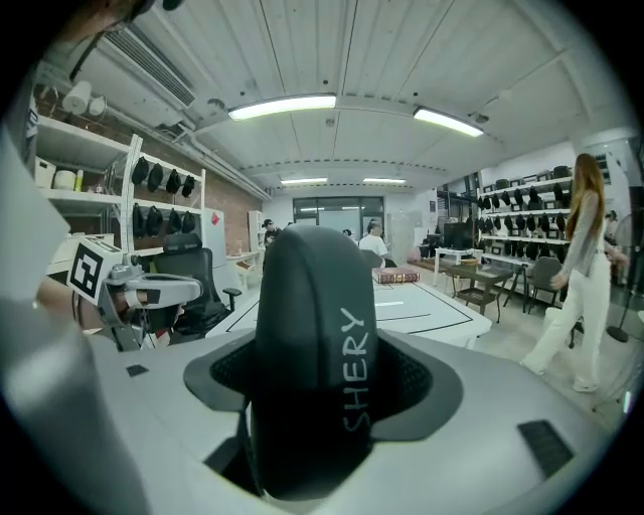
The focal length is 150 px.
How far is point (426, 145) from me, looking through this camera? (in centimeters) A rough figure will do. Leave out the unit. 234
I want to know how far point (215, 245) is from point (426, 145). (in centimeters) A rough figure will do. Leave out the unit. 427
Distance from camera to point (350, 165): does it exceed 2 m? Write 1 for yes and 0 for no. 1
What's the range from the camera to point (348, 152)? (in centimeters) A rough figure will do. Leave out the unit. 295
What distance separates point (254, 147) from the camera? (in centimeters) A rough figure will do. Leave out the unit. 250
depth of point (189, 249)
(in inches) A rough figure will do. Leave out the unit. 44
